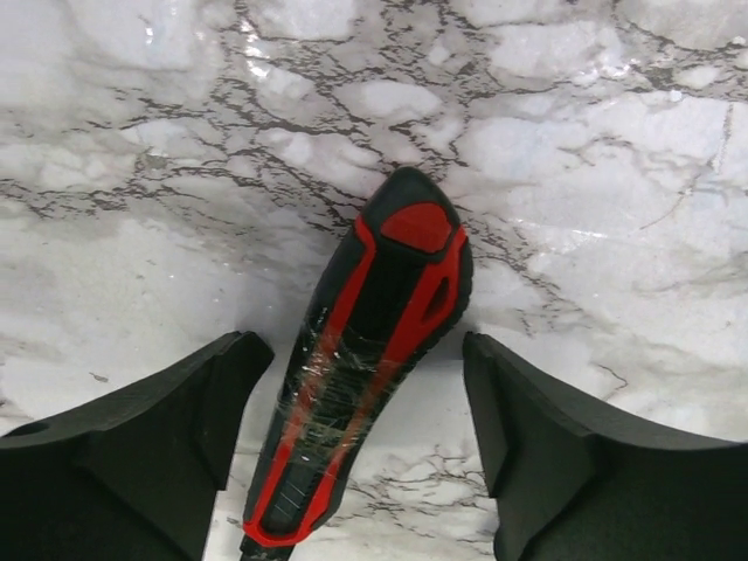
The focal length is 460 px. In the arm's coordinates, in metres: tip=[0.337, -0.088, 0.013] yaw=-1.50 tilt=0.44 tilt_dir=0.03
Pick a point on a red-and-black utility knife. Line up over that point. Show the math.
Red-and-black utility knife: at (393, 289)
Going straight down, the gripper lands at: (357, 344)
Gap right in the picture: about 0.010 m
Gap up in the picture: about 0.031 m
Picture right, in the arm's axes = (cos(yaw), sin(yaw)) = (cos(-1.50), sin(-1.50)) = (0.071, -0.997)
Picture up, in the arm's axes = (-sin(yaw), cos(yaw)) = (0.997, 0.071)
Move = gap right * picture right + gap up * picture up = 0.010 * (0.071, -0.997) + 0.031 * (0.997, 0.071) = (0.032, -0.008) m
Target = tip + move = (0.337, -0.088) + (0.032, -0.008) = (0.369, -0.096) m
Length of the move = sqrt(0.032^2 + (-0.008)^2) = 0.033 m
Lined up before the move (within 0.02 m)? 0.033 >= 0.02, so no
